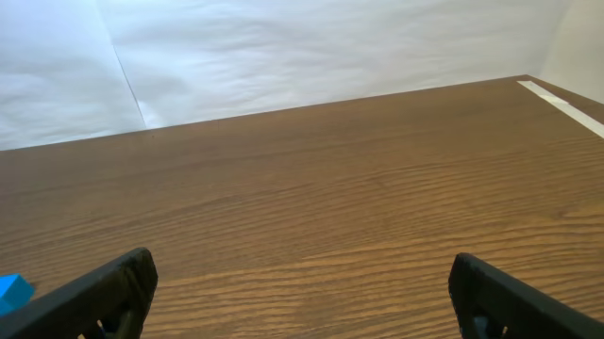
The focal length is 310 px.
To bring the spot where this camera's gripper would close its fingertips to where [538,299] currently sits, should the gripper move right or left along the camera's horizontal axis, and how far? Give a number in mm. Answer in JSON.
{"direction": "right", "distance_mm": 52}

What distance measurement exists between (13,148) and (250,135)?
474mm

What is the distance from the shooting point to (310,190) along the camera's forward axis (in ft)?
1.312

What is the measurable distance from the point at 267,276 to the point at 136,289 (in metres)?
0.220

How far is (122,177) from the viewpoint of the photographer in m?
0.469

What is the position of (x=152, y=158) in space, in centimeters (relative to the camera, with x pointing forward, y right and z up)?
(51.0, -24.9, 2.4)

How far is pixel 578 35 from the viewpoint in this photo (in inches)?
23.02

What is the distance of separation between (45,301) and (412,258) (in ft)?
0.943

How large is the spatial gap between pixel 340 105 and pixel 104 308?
1.895 ft

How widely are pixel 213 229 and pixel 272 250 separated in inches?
3.19

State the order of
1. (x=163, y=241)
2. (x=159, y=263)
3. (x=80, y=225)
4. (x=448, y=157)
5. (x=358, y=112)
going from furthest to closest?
(x=358, y=112)
(x=448, y=157)
(x=80, y=225)
(x=163, y=241)
(x=159, y=263)

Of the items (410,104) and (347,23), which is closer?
(347,23)

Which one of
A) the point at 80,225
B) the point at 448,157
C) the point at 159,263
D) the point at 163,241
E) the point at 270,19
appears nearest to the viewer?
the point at 159,263

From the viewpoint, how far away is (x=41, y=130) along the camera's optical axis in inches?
23.03

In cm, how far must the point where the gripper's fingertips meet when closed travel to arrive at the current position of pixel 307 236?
24.0

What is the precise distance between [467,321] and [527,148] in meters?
0.447

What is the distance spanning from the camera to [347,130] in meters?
0.528

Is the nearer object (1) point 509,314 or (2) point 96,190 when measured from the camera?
(1) point 509,314

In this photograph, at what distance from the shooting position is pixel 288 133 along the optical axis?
53.8cm

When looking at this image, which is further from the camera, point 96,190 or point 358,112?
point 358,112

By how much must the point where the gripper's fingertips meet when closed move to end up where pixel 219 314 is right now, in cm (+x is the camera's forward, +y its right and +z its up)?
(17.0, -7.3, -9.5)

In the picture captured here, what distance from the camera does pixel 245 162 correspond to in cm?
47.2

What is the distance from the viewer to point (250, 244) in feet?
1.093

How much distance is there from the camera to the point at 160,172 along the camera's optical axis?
47.2 cm

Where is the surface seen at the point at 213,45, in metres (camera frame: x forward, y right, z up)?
(0.541, -0.156, 0.225)

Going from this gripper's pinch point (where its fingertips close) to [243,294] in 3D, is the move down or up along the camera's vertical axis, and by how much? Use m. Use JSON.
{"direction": "down", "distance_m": 0.083}

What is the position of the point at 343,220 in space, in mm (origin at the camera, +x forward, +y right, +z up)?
(349, 47, -54)
